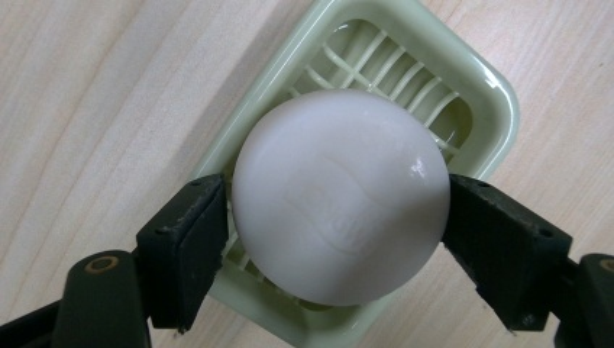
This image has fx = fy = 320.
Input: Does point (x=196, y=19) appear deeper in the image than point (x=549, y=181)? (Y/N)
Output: N
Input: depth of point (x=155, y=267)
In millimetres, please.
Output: around 65 mm
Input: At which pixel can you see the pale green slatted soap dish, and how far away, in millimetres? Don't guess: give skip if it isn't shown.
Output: (x=484, y=93), 109 mm
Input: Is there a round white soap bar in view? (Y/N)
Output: Y
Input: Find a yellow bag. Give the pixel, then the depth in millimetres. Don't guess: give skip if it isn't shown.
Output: skip
